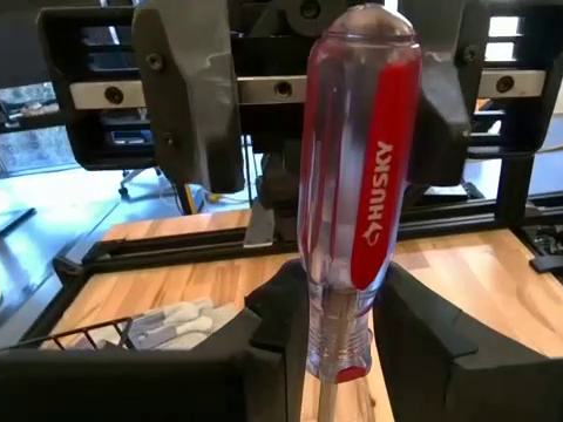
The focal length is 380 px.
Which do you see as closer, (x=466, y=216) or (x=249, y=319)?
(x=249, y=319)

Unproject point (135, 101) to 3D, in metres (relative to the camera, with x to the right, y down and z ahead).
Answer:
(-0.053, -0.040, 0.140)

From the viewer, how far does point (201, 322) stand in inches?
19.70

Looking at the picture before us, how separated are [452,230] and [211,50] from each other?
613mm

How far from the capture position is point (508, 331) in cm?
44.3

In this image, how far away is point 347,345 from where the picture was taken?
0.325ft

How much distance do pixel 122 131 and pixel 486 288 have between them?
51.8 cm

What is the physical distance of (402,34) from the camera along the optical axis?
6.7 cm

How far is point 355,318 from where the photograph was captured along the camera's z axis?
0.094 meters

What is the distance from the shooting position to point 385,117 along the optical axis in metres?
0.070

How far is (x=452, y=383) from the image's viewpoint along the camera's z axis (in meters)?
0.057

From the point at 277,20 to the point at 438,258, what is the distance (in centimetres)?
53.1

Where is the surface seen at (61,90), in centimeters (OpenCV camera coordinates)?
(-7.8, -4.2, 13.6)

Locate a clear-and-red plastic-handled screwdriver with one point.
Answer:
(355, 189)

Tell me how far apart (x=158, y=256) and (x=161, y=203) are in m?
2.379

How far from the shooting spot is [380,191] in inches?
2.99

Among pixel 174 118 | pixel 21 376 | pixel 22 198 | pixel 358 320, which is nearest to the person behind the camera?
pixel 21 376

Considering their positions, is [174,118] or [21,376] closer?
[21,376]
